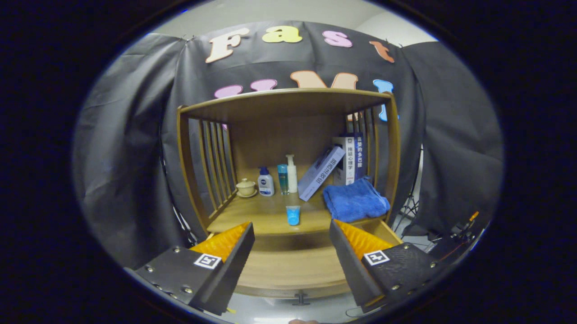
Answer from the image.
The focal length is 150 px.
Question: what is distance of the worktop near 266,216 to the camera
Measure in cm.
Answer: Somewhere near 43.5 cm.

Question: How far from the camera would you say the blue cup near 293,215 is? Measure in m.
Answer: 0.387 m.

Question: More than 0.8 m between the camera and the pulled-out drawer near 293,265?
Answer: No

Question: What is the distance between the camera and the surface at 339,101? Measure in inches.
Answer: Looks like 14.1 in.

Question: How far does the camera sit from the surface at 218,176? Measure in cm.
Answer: Roughly 50.2 cm.

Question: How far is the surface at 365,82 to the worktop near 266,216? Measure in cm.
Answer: ~88.6 cm

